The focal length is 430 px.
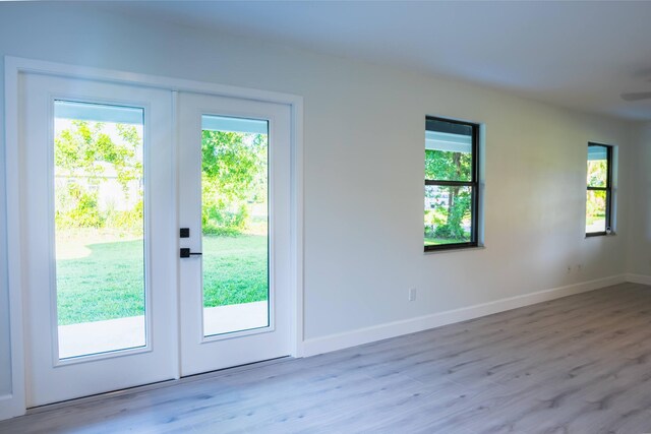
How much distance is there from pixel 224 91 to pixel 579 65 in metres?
3.10

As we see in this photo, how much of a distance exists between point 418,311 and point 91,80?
133 inches

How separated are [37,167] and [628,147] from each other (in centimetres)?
766

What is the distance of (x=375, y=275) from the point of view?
13.0 feet

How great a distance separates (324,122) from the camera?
11.8 feet

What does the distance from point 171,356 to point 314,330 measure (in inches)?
45.2

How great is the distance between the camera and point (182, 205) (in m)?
3.05

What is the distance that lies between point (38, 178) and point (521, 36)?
133 inches

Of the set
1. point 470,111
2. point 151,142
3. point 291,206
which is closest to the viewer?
point 151,142

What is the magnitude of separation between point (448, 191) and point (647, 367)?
7.42ft

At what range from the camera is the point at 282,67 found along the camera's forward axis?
3.38 metres

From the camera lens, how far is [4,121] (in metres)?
2.46

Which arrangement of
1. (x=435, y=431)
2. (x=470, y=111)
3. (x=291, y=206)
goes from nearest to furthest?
1. (x=435, y=431)
2. (x=291, y=206)
3. (x=470, y=111)

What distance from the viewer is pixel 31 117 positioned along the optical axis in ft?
8.41

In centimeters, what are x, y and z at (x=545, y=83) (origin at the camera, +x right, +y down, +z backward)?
(228, -138, -445)

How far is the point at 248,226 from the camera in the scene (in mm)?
3326

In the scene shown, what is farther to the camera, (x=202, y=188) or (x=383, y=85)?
(x=383, y=85)

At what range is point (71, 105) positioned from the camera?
2695 mm

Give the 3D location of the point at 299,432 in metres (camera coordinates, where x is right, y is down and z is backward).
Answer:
(-0.14, 1.20, -2.40)

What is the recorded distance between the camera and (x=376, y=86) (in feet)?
12.8

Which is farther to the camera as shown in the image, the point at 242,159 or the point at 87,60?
the point at 242,159

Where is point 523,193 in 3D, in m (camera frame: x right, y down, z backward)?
(2.37, -0.28, -5.16)

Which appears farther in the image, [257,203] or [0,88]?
[257,203]
